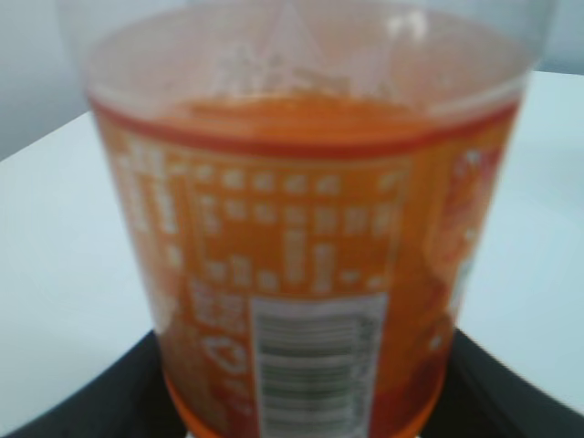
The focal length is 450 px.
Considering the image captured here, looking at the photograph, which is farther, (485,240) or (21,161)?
(21,161)

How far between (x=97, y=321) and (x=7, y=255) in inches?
3.63

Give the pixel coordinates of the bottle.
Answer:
(306, 228)

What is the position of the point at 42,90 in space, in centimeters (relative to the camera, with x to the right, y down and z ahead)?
(-25.7, -11.7, 46.7)

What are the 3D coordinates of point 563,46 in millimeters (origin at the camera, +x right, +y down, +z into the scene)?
(299, -174, 499)

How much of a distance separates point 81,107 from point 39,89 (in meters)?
0.04

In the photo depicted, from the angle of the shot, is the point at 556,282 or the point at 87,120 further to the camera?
the point at 87,120

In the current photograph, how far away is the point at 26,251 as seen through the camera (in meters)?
0.28

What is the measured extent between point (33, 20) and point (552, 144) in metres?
0.49

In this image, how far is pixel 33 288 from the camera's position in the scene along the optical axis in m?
0.26

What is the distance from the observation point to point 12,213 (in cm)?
31.6

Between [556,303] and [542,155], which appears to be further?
[542,155]

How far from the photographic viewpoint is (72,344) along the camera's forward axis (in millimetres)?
225

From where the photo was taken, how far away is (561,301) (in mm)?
237

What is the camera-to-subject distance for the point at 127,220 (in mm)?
293

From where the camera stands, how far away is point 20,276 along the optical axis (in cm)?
26.5

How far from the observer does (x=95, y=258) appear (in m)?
0.28

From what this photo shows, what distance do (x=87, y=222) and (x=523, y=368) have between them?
271 mm
